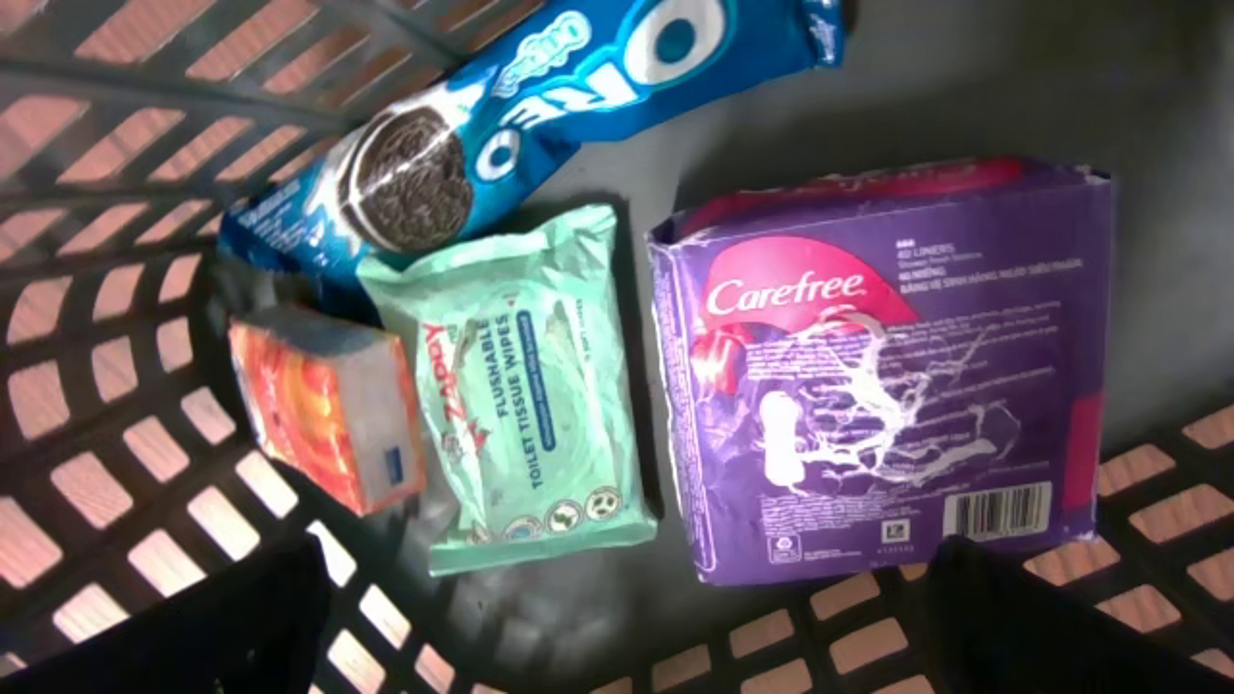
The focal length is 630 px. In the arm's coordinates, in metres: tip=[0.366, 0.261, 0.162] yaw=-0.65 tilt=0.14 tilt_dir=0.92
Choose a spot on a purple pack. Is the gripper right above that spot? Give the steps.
Purple pack: at (884, 297)
Going straight down, the gripper lands at: (619, 334)
Offset right in the picture ≈ 0.070 m
Offset up in the picture ≈ 0.024 m
Picture right, in the arm's axes = (cos(yaw), sin(yaw)) = (cos(-0.65), sin(-0.65)) = (0.796, -0.605)
Picture up, in the arm's axes = (-sin(yaw), cos(yaw)) = (0.605, 0.796)
Move = offset right × picture right + offset up × picture up = 0.070 × (0.796, -0.605) + 0.024 × (0.605, 0.796) = (0.070, -0.023) m
Goal = tip + move = (0.366, 0.261) + (0.070, -0.023) = (0.436, 0.238) m
Length of the move = √(0.070² + (-0.023)²) = 0.074 m
Lined up (within 0.02 m)? 0.074 ≥ 0.02, so no
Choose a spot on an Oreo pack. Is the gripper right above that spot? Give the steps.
Oreo pack: at (606, 66)
Going straight down, the gripper lands at: (619, 334)
Offset right in the picture ≈ -0.005 m
Offset up in the picture ≈ 0.082 m
Picture right, in the arm's axes = (cos(yaw), sin(yaw)) = (cos(-0.65), sin(-0.65)) = (0.796, -0.605)
Picture up, in the arm's axes = (-sin(yaw), cos(yaw)) = (0.605, 0.796)
Move = offset right × picture right + offset up × picture up = -0.005 × (0.796, -0.605) + 0.082 × (0.605, 0.796) = (0.046, 0.068) m
Goal = tip + move = (0.366, 0.261) + (0.046, 0.068) = (0.412, 0.329) m
Length of the move = √(0.046² + 0.068²) = 0.082 m
Lined up (within 0.02 m)? 0.082 ≥ 0.02, so no
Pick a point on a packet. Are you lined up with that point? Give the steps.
Packet: at (498, 309)
Going straight down, the gripper lands at: (619, 334)
Offset right in the picture ≈ -0.038 m
Offset up in the picture ≈ 0.012 m
Picture right, in the arm's axes = (cos(yaw), sin(yaw)) = (cos(-0.65), sin(-0.65)) = (0.796, -0.605)
Picture up, in the arm's axes = (-sin(yaw), cos(yaw)) = (0.605, 0.796)
Move = offset right × picture right + offset up × picture up = -0.038 × (0.796, -0.605) + 0.012 × (0.605, 0.796) = (-0.023, 0.033) m
Goal = tip + move = (0.366, 0.261) + (-0.023, 0.033) = (0.343, 0.294) m
Length of the move = √((-0.023)² + 0.033²) = 0.040 m
Lined up (within 0.02 m)? 0.040 ≥ 0.02, so no
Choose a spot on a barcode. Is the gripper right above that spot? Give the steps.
Barcode: at (992, 513)
Going straight down, the gripper lands at: (619, 334)
Offset right in the picture ≈ 0.113 m
Offset up in the picture ≈ -0.042 m
Picture right, in the arm's axes = (cos(yaw), sin(yaw)) = (cos(-0.65), sin(-0.65)) = (0.796, -0.605)
Picture up, in the arm's axes = (-sin(yaw), cos(yaw)) = (0.605, 0.796)
Move = offset right × picture right + offset up × picture up = 0.113 × (0.796, -0.605) + (-0.042) × (0.605, 0.796) = (0.065, -0.102) m
Goal = tip + move = (0.366, 0.261) + (0.065, -0.102) = (0.431, 0.159) m
Length of the move = √(0.065² + (-0.102)²) = 0.121 m
Lined up (within 0.02 m)? 0.121 ≥ 0.02, so no
